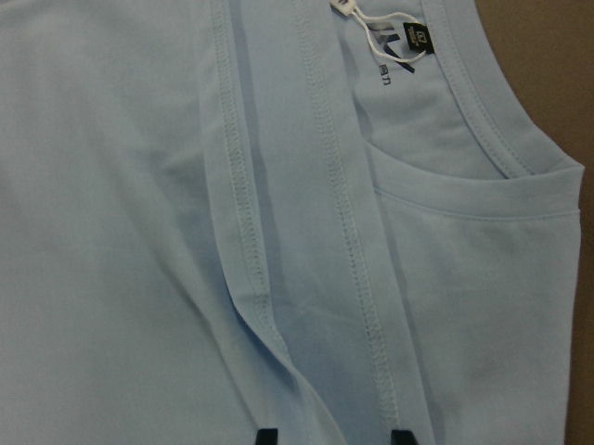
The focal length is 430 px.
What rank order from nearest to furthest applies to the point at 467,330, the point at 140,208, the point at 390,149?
1. the point at 467,330
2. the point at 390,149
3. the point at 140,208

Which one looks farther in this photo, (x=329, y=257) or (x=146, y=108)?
(x=146, y=108)

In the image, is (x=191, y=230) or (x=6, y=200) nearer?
(x=191, y=230)

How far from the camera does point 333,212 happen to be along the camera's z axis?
20.2cm

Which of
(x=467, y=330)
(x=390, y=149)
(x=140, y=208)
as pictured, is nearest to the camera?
(x=467, y=330)

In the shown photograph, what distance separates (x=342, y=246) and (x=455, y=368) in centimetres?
7.0

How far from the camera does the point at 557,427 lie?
0.168m

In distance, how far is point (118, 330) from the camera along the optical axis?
214mm

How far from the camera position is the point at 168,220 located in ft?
0.721

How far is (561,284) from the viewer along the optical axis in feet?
0.581

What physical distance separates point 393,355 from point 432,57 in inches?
5.57

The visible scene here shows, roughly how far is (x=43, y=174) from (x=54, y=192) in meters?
0.014

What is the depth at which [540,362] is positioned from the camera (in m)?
0.173

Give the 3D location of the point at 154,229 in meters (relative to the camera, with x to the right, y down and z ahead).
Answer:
(-0.074, 0.004, 0.221)

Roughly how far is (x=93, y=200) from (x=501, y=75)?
21.6 centimetres

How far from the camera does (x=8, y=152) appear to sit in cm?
24.9

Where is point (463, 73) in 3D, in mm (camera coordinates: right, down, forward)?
(79, -70, 204)

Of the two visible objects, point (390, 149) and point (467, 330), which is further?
point (390, 149)

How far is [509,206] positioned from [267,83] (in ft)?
0.430

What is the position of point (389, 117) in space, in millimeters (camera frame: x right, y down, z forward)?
(44, -50, 208)

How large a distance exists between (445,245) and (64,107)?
0.222 meters

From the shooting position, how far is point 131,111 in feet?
0.778

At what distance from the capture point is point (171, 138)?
0.229 metres
